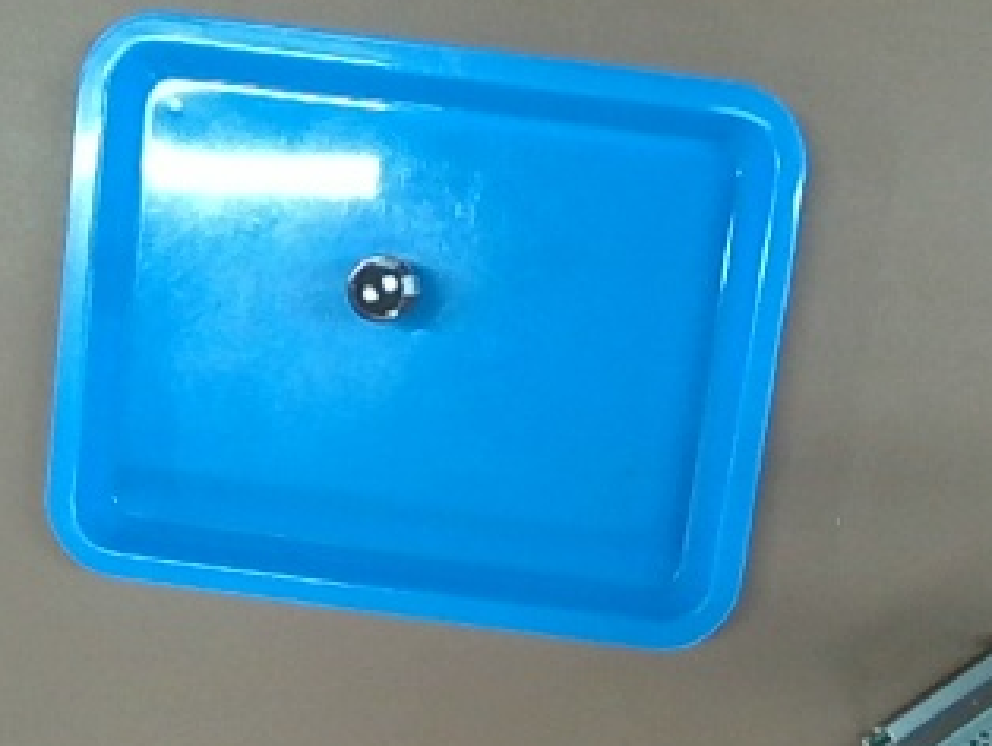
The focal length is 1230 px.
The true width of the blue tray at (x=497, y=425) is 33.5 centimetres.
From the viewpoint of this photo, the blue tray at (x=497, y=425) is 60.2 centimetres away.
